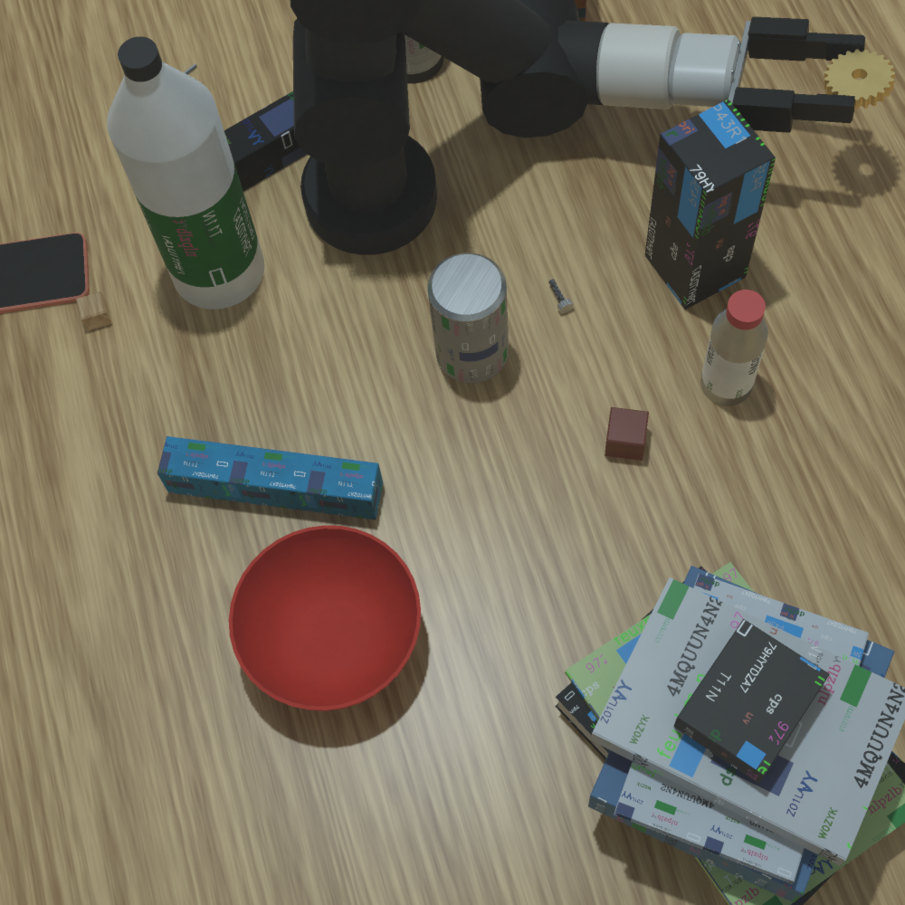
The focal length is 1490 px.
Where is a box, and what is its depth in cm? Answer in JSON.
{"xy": [707, 203], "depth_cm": 119.9}
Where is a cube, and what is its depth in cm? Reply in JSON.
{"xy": [626, 433], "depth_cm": 127.2}
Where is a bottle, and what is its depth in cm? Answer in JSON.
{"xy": [185, 178], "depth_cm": 119.5}
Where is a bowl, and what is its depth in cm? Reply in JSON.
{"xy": [325, 617], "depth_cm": 124.9}
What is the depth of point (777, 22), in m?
1.32
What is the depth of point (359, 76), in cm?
119.8
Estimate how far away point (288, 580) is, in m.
1.25
